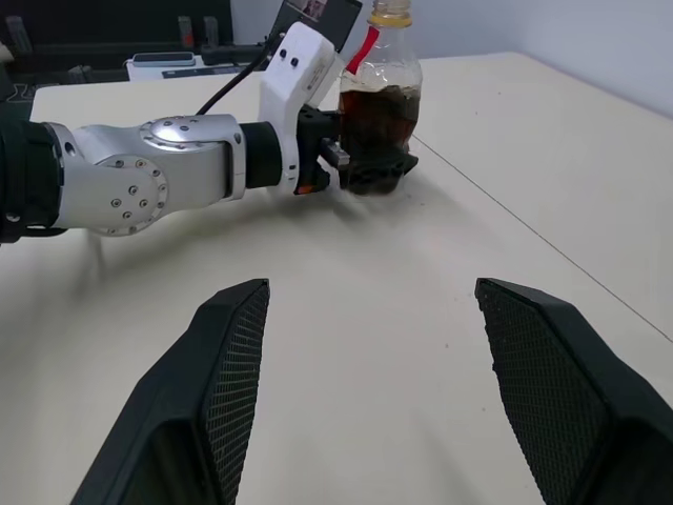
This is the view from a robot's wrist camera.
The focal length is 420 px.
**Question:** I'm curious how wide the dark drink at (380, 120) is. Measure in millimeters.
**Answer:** about 59 mm

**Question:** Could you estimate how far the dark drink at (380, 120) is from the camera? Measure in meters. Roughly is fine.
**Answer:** about 0.32 m

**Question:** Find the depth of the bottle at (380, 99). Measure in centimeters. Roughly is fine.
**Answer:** about 31 cm

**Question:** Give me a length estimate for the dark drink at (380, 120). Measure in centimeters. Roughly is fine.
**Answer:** about 9 cm

